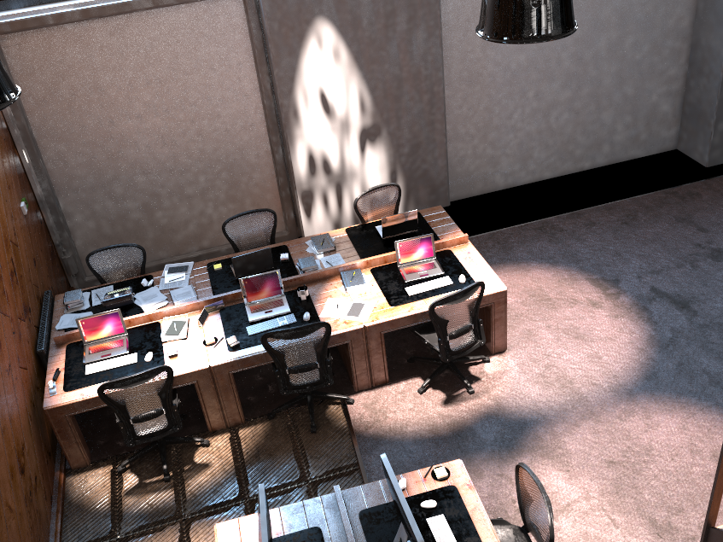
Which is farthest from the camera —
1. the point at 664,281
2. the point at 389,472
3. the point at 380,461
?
the point at 664,281

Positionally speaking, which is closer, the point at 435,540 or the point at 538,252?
the point at 435,540

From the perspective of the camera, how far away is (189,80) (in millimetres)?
8187

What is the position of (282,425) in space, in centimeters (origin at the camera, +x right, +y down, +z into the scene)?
(-70, 138, 679)

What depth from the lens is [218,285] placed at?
7437 mm

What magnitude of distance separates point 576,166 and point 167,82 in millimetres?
5389

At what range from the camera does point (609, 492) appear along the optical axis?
5799 millimetres

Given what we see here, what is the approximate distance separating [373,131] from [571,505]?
187 inches

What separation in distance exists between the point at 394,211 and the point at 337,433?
8.96 feet

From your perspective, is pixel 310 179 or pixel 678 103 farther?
pixel 678 103

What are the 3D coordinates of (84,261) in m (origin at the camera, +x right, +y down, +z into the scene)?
(-3.25, -0.11, 8.93)

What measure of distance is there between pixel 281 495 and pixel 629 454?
2.84 metres

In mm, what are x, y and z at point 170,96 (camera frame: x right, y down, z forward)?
(-2065, -1881, 8218)

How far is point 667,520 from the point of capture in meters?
5.54

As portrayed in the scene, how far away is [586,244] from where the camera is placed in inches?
342

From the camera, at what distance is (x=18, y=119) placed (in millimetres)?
7859

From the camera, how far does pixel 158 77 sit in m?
8.08

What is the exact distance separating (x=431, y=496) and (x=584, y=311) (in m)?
3.38

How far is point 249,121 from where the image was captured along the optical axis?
28.2 ft

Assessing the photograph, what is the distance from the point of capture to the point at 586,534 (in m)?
5.51

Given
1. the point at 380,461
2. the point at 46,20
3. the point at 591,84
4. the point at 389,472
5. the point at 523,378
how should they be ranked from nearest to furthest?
the point at 389,472
the point at 380,461
the point at 523,378
the point at 46,20
the point at 591,84

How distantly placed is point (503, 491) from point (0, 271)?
4499 mm

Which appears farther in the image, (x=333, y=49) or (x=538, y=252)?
(x=538, y=252)
